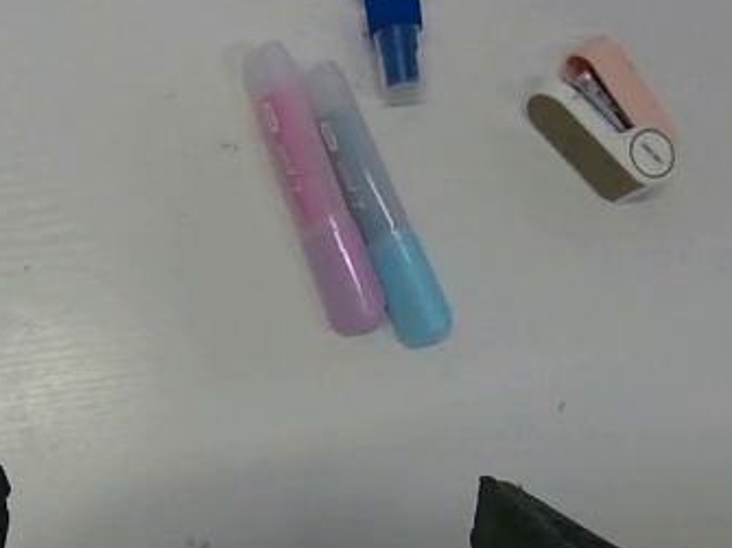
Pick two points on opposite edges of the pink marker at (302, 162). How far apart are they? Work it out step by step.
True size ≈ 12.1 cm
Edge pixels: (260, 46), (365, 333)
Apparent size = √((365 - 260)² + (333 - 46)²) = 306 px
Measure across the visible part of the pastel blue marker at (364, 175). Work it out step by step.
True size ≈ 11.9 cm
Edge pixels: (320, 64), (432, 343)
Apparent size = √((432 - 320)² + (343 - 64)²) = 301 px
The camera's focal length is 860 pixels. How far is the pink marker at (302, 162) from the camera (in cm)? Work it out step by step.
Depth = focal length × true size / apparent size = 860 × 12.1 / 306 = 34.0 cm
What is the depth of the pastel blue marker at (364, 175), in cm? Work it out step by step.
Depth = focal length × true size / apparent size = 860 × 11.9 / 301 = 34.0 cm
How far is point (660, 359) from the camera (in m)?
0.373
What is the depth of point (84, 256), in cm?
33.3
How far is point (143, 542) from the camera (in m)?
0.331
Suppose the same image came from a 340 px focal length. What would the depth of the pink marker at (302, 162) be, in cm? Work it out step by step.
Depth = focal length × true size / apparent size = 340 × 12.1 / 306 = 13.4 cm
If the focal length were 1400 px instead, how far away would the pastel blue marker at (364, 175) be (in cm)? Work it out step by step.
Depth = focal length × true size / apparent size = 1400 × 11.9 / 301 = 55.3 cm
